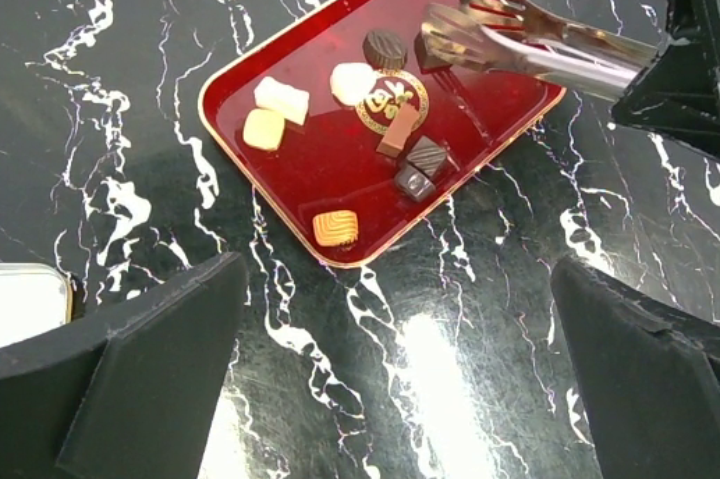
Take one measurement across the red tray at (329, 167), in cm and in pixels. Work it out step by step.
Actual span ≈ 16.8 cm
Edge pixels: (310, 14), (456, 189)
Span in pixels = √((456 - 310)² + (189 - 14)²) = 228 px
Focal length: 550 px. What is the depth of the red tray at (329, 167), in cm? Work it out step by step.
Depth = focal length · actual span / span in pixels = 550 · 16.8 / 228 = 40.5 cm
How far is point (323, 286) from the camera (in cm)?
36.1
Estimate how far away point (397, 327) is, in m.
0.361
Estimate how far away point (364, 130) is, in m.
0.394
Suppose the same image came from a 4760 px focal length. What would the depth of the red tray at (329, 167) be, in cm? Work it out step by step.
Depth = focal length · actual span / span in pixels = 4760 · 16.8 / 228 = 350.7 cm
